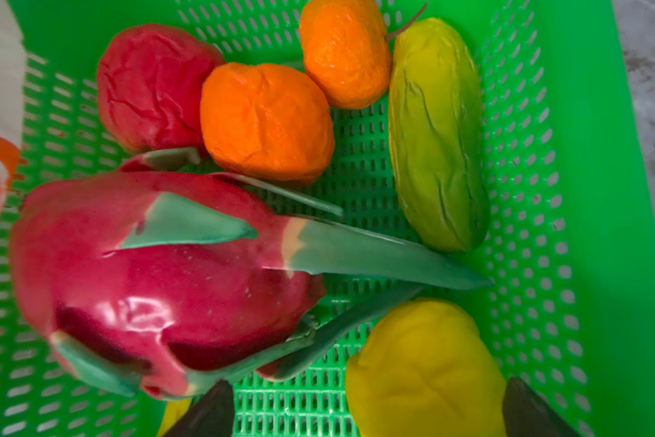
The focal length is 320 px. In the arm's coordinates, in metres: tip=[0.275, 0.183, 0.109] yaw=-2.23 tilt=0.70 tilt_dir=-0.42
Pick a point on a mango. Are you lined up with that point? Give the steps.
Mango: pixel (437, 130)
Going straight down, the gripper lands at: (379, 370)
Offset right in the image ~ 0.027 m
Offset up in the image ~ 0.094 m
Image right, in the arm's axes = (cos(yaw), sin(yaw)) = (cos(-2.23), sin(-2.23)) = (-0.612, -0.790)
Image up, in the arm's axes = (-sin(yaw), cos(yaw)) = (0.790, -0.612)
Move = offset right * image right + offset up * image up = 0.027 * (-0.612, -0.790) + 0.094 * (0.790, -0.612) = (0.058, -0.079) m
Target = tip + move = (0.275, 0.183) + (0.058, -0.079) = (0.333, 0.104) m
Length of the move = sqrt(0.058**2 + (-0.079)**2) = 0.098 m
Lined up (within 0.02 m)? 0.098 >= 0.02, so no
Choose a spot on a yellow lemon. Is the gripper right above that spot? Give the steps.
Yellow lemon: pixel (428, 390)
Going straight down, the gripper lands at: (379, 370)
Offset right in the image ~ 0.018 m
Offset up in the image ~ -0.005 m
Image right, in the arm's axes = (cos(yaw), sin(yaw)) = (cos(-2.23), sin(-2.23)) = (-0.612, -0.790)
Image up, in the arm's axes = (-sin(yaw), cos(yaw)) = (0.790, -0.612)
Move = offset right * image right + offset up * image up = 0.018 * (-0.612, -0.790) + (-0.005) * (0.790, -0.612) = (-0.015, -0.011) m
Target = tip + move = (0.275, 0.183) + (-0.015, -0.011) = (0.260, 0.172) m
Length of the move = sqrt((-0.015)**2 + (-0.011)**2) = 0.019 m
Lined up (within 0.02 m)? 0.019 < 0.02, so yes
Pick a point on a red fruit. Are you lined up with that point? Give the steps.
Red fruit: pixel (148, 86)
Going straight down, the gripper lands at: (379, 370)
Offset right in the image ~ -0.116 m
Offset up in the image ~ 0.124 m
Image right, in the arm's axes = (cos(yaw), sin(yaw)) = (cos(-2.23), sin(-2.23)) = (-0.612, -0.790)
Image up, in the arm's axes = (-sin(yaw), cos(yaw)) = (0.790, -0.612)
Move = offset right * image right + offset up * image up = -0.116 * (-0.612, -0.790) + 0.124 * (0.790, -0.612) = (0.169, 0.016) m
Target = tip + move = (0.275, 0.183) + (0.169, 0.016) = (0.444, 0.199) m
Length of the move = sqrt(0.169**2 + 0.016**2) = 0.170 m
Lined up (within 0.02 m)? 0.170 >= 0.02, so no
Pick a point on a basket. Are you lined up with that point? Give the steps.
Basket: pixel (609, 180)
Going straight down, the gripper lands at: (379, 370)
Offset right in the image ~ 0.074 m
Offset up in the image ~ 0.057 m
Image right, in the arm's axes = (cos(yaw), sin(yaw)) = (cos(-2.23), sin(-2.23)) = (-0.612, -0.790)
Image up, in the arm's axes = (-sin(yaw), cos(yaw)) = (0.790, -0.612)
Move = offset right * image right + offset up * image up = 0.074 * (-0.612, -0.790) + 0.057 * (0.790, -0.612) = (0.000, -0.093) m
Target = tip + move = (0.275, 0.183) + (0.000, -0.093) = (0.275, 0.090) m
Length of the move = sqrt(0.000**2 + (-0.093)**2) = 0.093 m
Lined up (within 0.02 m)? 0.093 >= 0.02, so no
